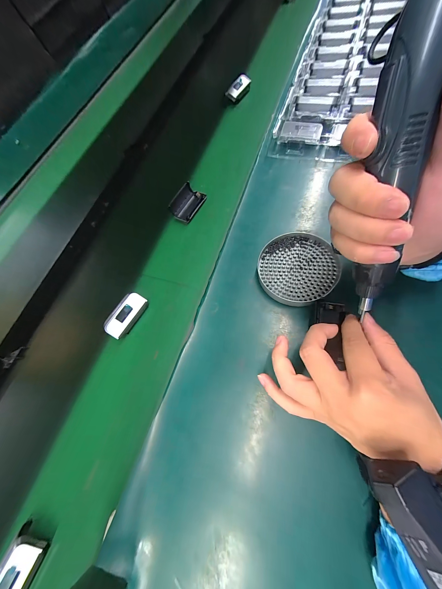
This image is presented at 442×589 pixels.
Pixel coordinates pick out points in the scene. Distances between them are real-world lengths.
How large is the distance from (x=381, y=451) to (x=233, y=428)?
0.149m

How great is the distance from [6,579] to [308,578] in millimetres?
327

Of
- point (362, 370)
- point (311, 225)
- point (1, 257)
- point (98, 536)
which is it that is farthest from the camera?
point (1, 257)

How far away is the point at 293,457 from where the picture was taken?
0.238 meters

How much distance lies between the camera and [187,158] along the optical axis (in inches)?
33.48

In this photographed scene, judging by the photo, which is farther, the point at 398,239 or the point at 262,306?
the point at 262,306

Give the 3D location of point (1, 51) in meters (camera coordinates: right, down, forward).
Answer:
(-0.821, -0.906, 0.762)

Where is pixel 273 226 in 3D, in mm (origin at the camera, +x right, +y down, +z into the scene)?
(91, -118, 353)

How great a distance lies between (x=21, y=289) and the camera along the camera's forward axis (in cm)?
57.0

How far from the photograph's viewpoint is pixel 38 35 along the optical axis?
0.818 meters

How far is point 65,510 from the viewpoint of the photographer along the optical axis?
0.860ft

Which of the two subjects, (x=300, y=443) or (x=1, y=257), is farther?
(x=1, y=257)

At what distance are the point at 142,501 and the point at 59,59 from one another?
5.055 feet

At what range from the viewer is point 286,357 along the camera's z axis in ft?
0.689

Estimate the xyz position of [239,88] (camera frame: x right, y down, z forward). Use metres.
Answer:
(0.046, -0.519, 0.514)

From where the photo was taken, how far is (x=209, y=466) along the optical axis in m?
0.242

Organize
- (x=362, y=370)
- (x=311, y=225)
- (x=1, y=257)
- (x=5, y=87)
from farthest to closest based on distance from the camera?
1. (x=5, y=87)
2. (x=1, y=257)
3. (x=311, y=225)
4. (x=362, y=370)

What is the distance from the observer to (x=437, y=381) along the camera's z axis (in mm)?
242

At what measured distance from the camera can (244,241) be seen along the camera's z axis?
0.350 m

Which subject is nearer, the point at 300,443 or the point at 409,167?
the point at 409,167

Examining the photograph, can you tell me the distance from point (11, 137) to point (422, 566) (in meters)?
1.306

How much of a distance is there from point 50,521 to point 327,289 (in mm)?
475
